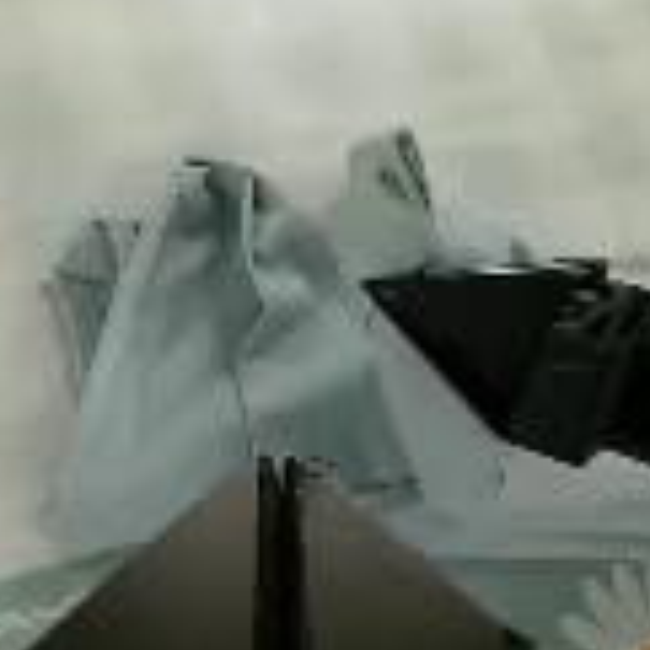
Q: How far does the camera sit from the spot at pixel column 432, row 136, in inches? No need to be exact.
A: 26
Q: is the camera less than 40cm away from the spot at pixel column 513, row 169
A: No.
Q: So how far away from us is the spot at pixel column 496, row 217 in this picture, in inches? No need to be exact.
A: 26
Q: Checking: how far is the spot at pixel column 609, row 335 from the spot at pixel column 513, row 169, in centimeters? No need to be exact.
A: 25
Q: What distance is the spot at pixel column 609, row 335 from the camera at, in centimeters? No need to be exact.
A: 44
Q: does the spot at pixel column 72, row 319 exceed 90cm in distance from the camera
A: No.
